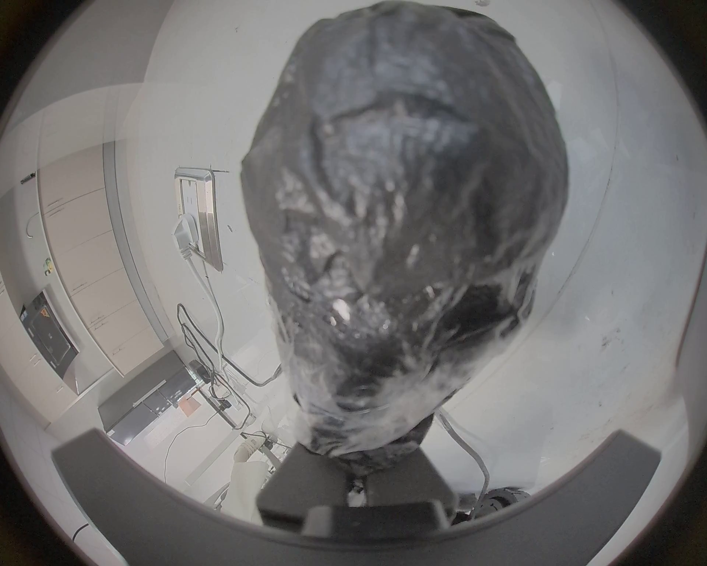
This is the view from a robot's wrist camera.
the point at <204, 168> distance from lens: 151 mm.
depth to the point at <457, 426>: 151 mm.
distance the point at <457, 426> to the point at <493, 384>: 78 mm.
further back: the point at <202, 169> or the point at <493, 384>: The point at <202, 169>.
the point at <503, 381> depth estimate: 109 mm.
